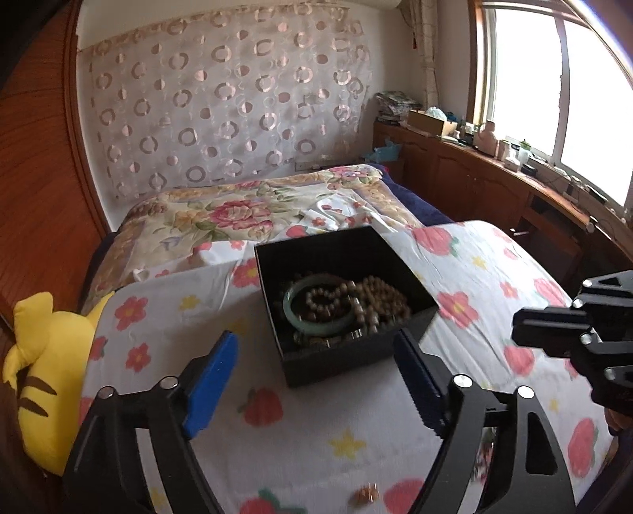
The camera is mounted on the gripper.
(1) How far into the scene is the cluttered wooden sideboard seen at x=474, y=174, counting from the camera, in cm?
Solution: 115.9 cm, roughly.
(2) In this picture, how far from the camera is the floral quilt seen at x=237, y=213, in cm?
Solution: The camera is 96.1 cm from the floral quilt seen at x=237, y=213.
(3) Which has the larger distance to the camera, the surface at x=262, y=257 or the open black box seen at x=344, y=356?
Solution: My answer is the surface at x=262, y=257.
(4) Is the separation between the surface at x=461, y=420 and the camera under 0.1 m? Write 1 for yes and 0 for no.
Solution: 1
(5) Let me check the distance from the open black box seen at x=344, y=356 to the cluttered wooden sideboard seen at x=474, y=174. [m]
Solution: About 1.506 m apart.
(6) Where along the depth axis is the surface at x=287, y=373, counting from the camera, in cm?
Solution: Somewhere near 15.8 cm.
